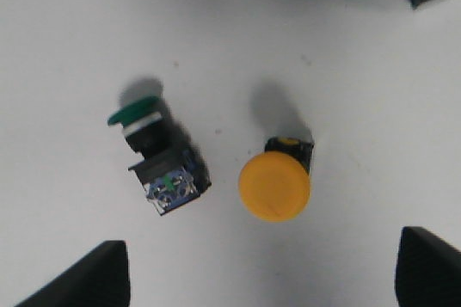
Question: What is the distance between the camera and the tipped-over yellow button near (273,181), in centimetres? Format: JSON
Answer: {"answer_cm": 22.1}

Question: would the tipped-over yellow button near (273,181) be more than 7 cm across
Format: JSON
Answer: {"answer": false}

